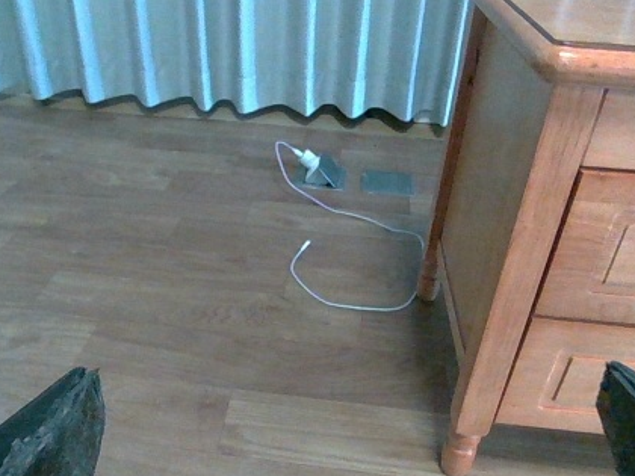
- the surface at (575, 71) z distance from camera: 44.1 cm
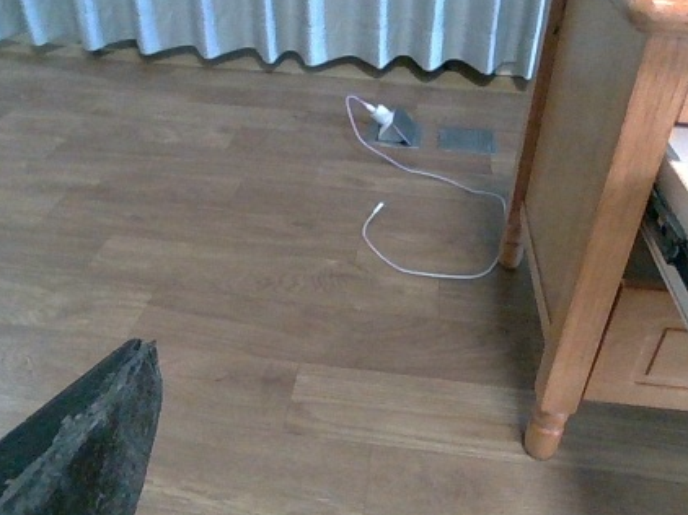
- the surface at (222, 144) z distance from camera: 136.5 cm
